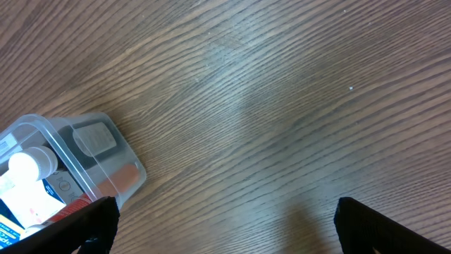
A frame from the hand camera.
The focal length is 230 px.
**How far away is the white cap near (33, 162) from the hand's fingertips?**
193 millimetres

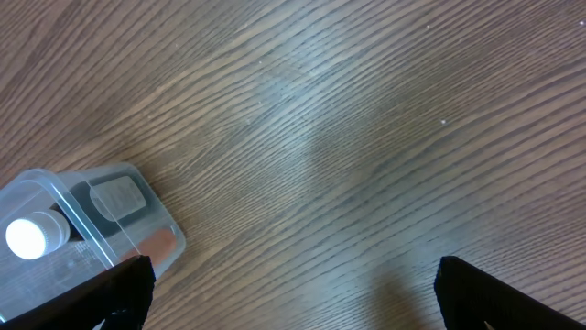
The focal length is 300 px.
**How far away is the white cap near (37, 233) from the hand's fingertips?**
200 millimetres

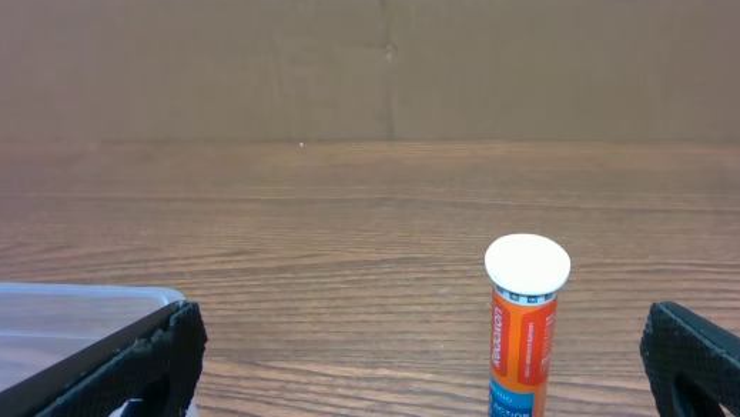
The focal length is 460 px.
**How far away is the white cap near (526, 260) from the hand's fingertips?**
111 millimetres

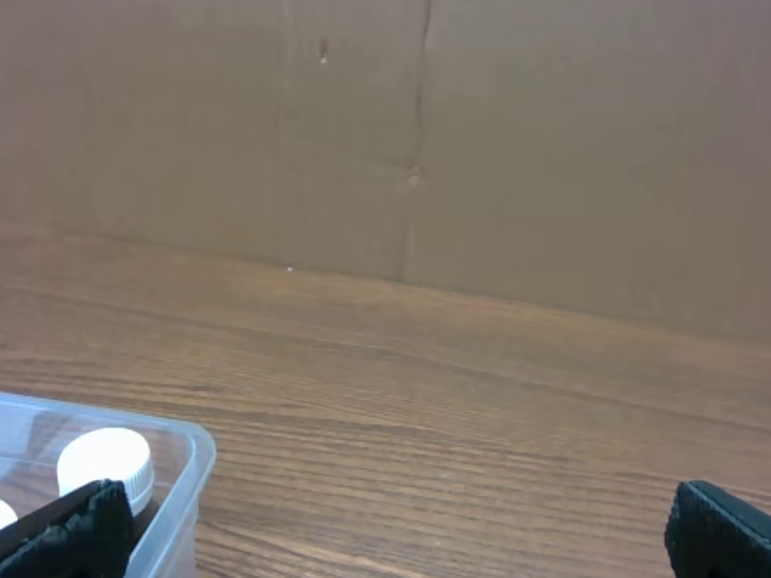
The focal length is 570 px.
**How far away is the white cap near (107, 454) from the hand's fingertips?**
148 millimetres

